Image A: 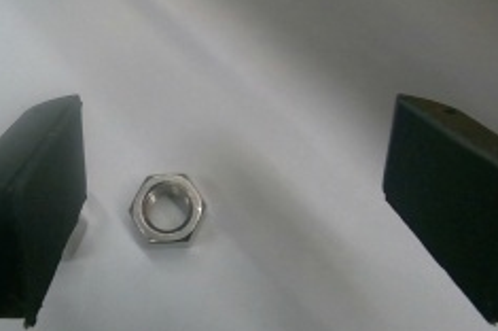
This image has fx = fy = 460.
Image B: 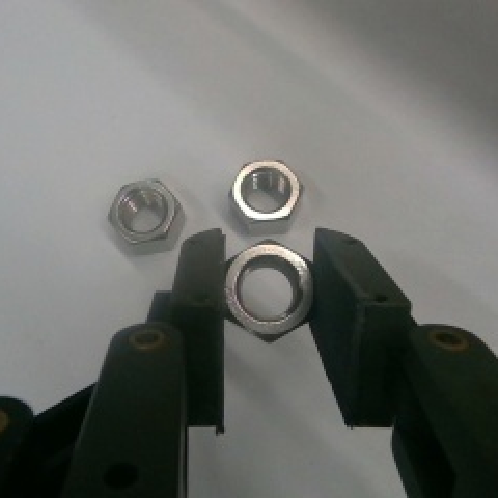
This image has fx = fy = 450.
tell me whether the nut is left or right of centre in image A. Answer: left
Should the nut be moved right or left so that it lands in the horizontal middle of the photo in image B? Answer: right
